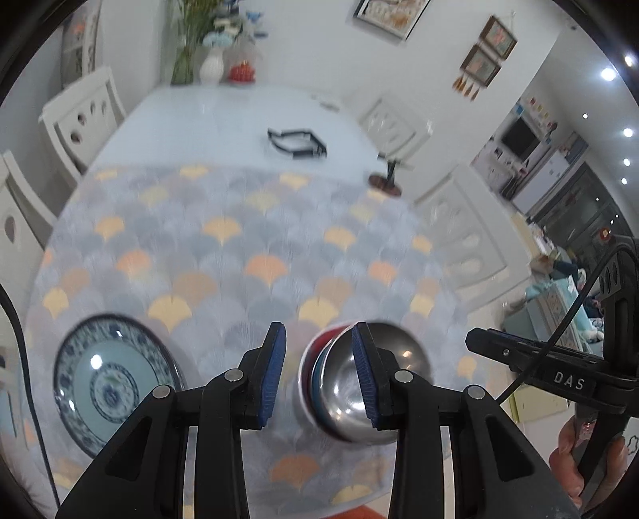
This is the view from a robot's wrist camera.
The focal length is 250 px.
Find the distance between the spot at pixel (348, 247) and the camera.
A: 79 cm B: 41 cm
B: 41 cm
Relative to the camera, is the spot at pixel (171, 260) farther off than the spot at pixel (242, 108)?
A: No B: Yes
A: No
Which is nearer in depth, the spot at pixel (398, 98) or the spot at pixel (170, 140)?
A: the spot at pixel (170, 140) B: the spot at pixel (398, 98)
A: the spot at pixel (170, 140)
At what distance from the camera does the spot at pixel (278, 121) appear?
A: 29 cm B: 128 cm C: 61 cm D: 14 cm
C: 61 cm
